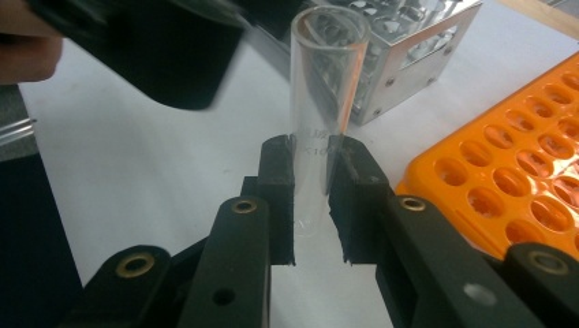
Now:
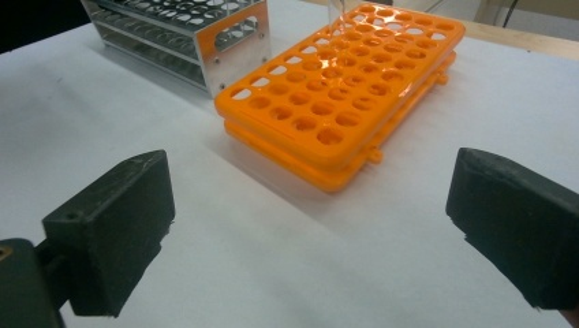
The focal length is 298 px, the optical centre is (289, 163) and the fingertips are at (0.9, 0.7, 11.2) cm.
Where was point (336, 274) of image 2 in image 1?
out of view
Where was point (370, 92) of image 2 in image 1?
out of view
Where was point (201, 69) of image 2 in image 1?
[367, 89]
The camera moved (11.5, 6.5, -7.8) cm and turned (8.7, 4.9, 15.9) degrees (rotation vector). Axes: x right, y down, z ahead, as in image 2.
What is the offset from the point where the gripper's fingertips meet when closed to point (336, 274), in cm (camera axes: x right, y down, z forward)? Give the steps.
In image 1: out of view, so can't triangulate
Depth ≈ 18.7 cm
Right of the camera = (x - centre x) * depth / focal length = (336 - 289) * 18.7 / 298 = 2.9 cm
Down from the camera = (y - centre y) * depth / focal length = (274 - 163) * 18.7 / 298 = 7.0 cm
Offset = (right, down, depth) - fingertips = (2.9, 7.0, 18.7) - (0.9, 0.7, 11.2) = (2.0, 6.3, 7.5) cm
Between the fingers? no
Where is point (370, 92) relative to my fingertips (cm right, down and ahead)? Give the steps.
In image 1: out of view, so can't triangulate
Depth ≈ 24.2 cm
Right of the camera = (x - centre x) * depth / focal length = (370 - 289) * 24.2 / 298 = 6.6 cm
Down from the camera = (y - centre y) * depth / focal length = (92 - 163) * 24.2 / 298 = -5.8 cm
Offset = (right, down, depth) - fingertips = (6.6, -5.8, 24.2) - (0.9, 0.7, 11.2) = (5.7, -6.5, 13.0) cm
Between the fingers? no
